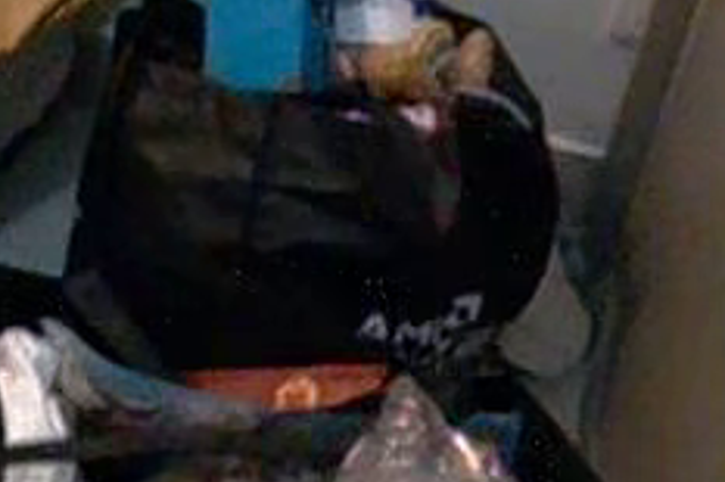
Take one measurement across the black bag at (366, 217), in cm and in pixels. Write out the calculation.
Physical size ~ 35.7 cm
Edge pixels: (87, 161), (548, 254)
Size in pixels = sqrt((548 - 87)**2 + (254 - 161)**2) = 470 px
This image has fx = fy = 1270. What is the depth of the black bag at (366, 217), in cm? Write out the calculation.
Distance from the camera = focal length * physical size / size in pixels = 1270 * 35.7 / 470 = 96.5 cm
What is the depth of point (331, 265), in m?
0.889
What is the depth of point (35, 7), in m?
1.005
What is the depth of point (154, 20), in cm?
104.3
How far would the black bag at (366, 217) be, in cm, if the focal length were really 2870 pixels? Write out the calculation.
Distance from the camera = focal length * physical size / size in pixels = 2870 * 35.7 / 470 = 218.0 cm
